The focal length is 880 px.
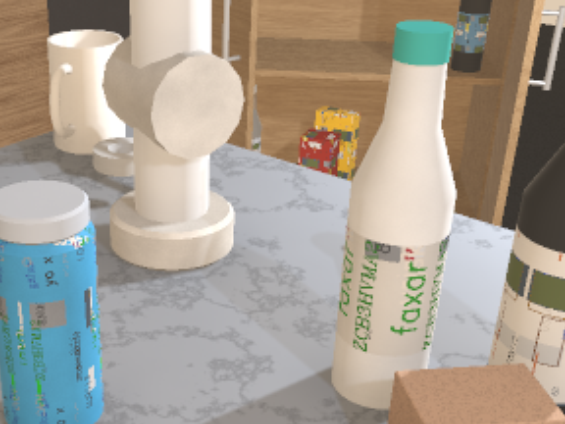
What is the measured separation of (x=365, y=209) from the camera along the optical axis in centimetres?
51.3

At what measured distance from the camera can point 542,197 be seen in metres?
0.515

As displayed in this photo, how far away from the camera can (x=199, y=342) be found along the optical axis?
0.615 meters

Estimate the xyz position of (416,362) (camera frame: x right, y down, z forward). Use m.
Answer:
(0.082, 0.093, 0.551)

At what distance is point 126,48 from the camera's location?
0.689 m

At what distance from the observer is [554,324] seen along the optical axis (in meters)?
0.528

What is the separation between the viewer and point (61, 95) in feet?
2.986

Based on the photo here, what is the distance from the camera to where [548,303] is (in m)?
0.525

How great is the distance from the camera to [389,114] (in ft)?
1.650

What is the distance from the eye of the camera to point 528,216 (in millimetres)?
523
